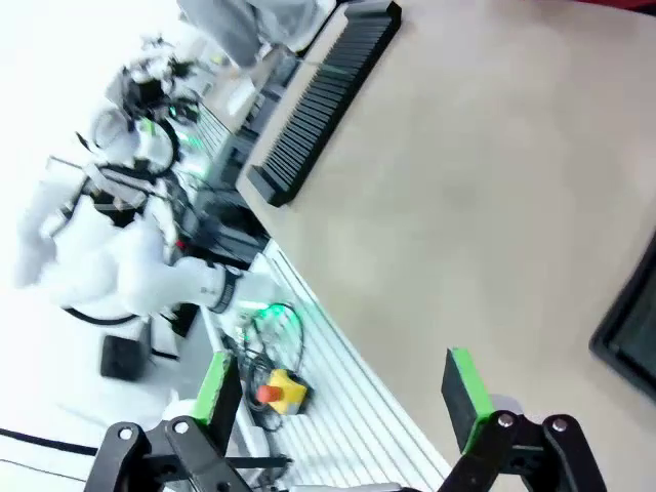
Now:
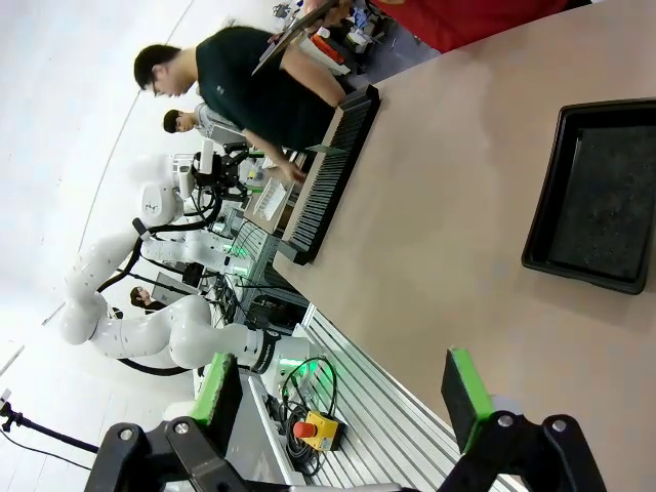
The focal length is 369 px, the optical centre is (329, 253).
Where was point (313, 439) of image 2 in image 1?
[278, 403]
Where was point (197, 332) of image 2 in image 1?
[149, 276]
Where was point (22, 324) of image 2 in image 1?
out of view
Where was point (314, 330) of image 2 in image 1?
[278, 266]
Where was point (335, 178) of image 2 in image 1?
[330, 106]
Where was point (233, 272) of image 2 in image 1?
[186, 170]
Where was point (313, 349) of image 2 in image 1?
[277, 290]
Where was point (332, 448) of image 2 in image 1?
[298, 412]
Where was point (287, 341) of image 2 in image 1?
[249, 280]
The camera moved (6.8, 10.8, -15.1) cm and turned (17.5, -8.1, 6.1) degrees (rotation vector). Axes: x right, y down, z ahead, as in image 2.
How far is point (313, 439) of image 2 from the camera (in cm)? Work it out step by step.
Same point in image 1: (278, 403)
Lens distortion: too large to triangulate
Depth by eye ≈ 75.9 cm
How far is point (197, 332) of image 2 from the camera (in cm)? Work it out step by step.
Same point in image 1: (149, 276)
Lens distortion: too large to triangulate
Depth by eye ≈ 89.3 cm
